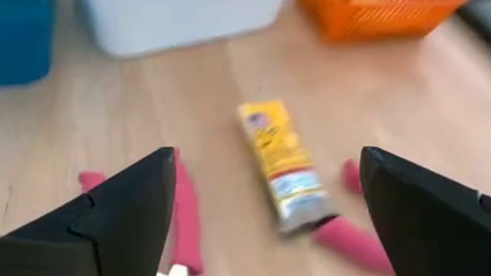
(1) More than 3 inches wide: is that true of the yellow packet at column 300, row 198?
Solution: No.
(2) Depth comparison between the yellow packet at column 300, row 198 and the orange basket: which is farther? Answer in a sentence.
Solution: The orange basket sits farther back.
